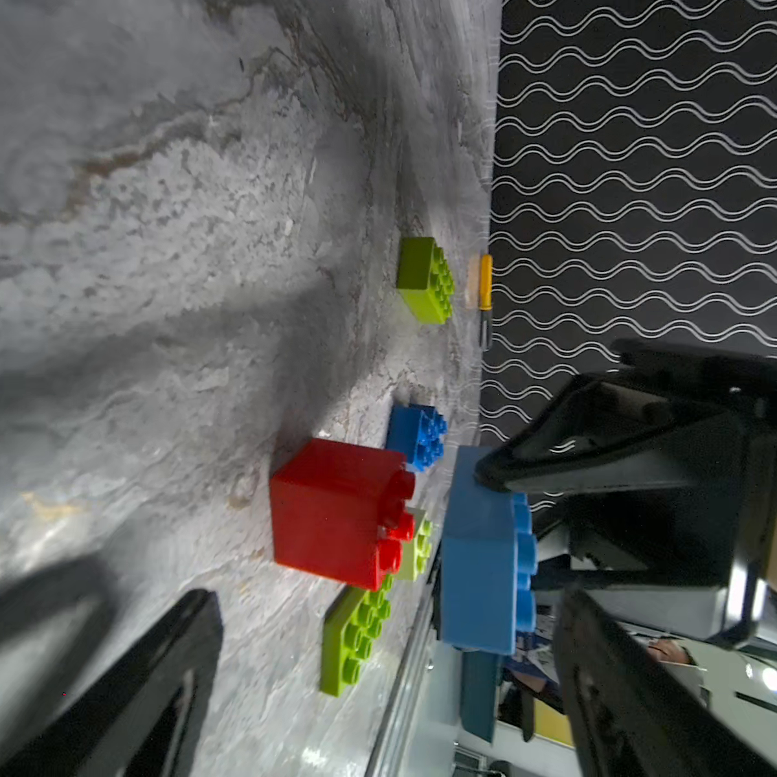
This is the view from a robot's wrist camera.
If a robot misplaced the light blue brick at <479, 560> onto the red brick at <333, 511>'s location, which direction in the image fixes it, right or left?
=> right
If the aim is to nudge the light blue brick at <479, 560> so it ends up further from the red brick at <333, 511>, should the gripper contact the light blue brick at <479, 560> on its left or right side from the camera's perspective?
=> left
